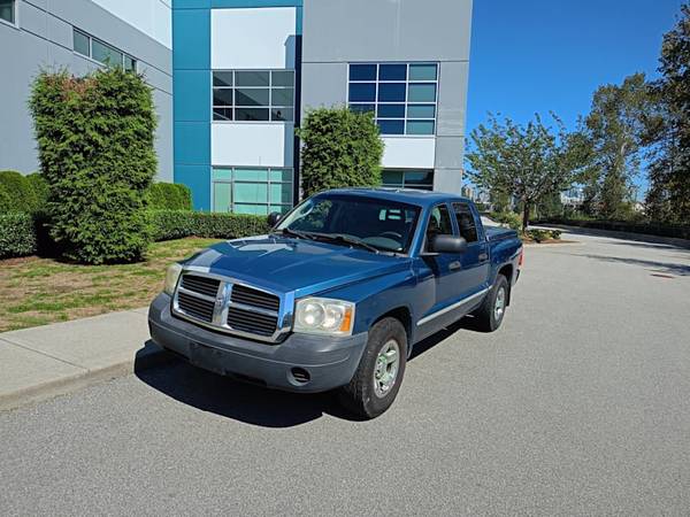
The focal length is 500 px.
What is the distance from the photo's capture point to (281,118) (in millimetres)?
23094

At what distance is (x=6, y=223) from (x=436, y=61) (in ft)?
56.0

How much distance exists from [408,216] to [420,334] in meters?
1.14

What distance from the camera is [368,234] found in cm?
484

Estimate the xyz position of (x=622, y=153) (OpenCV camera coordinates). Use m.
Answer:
(28.55, -10.82, 51.81)

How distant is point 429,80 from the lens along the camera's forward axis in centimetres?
2127

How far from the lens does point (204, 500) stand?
285 centimetres

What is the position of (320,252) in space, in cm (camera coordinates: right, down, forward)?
(-21, -5, 427)

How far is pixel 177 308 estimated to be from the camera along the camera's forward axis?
405 cm

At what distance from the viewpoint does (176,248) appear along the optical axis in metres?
13.4

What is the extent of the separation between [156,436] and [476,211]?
4.56 meters

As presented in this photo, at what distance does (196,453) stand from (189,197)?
785 inches

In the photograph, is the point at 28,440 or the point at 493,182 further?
the point at 493,182

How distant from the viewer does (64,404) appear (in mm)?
3990

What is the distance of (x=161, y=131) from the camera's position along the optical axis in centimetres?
2261

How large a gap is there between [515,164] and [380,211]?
22968 mm

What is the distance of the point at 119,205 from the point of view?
9.77m

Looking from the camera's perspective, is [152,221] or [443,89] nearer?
[152,221]

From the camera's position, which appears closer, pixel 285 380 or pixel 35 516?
pixel 35 516

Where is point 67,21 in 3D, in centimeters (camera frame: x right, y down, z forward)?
(-923, -789, 1675)

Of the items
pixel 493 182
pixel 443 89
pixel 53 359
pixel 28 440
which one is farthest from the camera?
pixel 493 182

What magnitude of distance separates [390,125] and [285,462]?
20.1 m

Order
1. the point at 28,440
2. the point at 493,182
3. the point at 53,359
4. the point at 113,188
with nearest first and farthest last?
the point at 28,440, the point at 53,359, the point at 113,188, the point at 493,182
